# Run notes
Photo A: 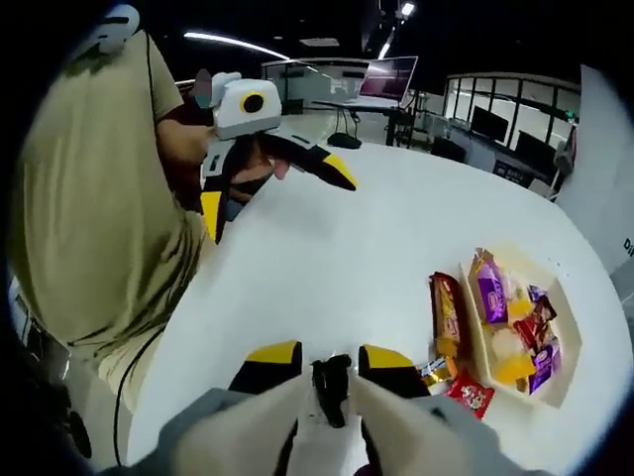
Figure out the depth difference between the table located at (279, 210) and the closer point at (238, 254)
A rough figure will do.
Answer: Roughly 66 mm.
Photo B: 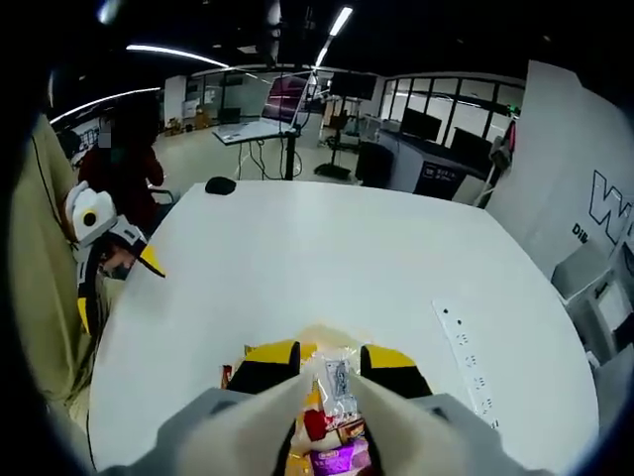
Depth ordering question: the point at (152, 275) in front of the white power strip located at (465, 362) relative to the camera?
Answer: No.
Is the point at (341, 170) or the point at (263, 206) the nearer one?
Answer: The point at (263, 206).
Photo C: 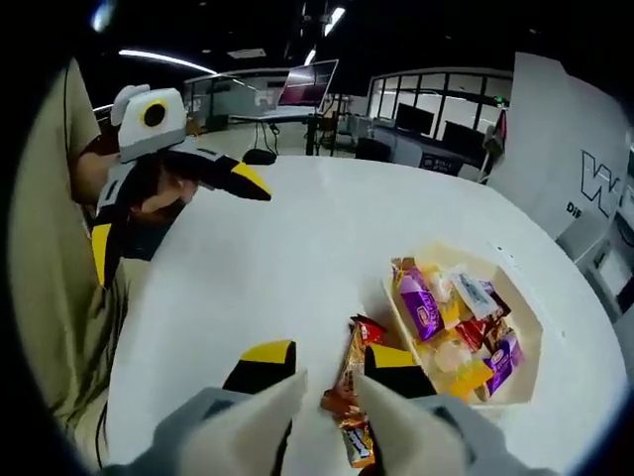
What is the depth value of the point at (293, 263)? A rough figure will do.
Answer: Roughly 233 mm.
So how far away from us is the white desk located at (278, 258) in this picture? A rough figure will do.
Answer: Roughly 237 mm.
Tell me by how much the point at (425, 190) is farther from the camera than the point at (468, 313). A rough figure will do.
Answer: Roughly 319 mm.
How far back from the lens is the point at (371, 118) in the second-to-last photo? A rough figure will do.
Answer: Roughly 3925 mm.
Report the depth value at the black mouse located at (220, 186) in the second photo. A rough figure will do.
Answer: Roughly 505 mm.
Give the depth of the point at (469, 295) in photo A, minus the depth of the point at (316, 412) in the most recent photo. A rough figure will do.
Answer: 33 mm.
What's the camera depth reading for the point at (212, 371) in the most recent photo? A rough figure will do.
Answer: Roughly 126 mm.
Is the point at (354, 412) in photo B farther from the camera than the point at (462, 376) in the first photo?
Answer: Yes.
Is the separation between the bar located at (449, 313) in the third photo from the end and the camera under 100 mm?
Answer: No.
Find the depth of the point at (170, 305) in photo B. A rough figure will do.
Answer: Roughly 246 mm.
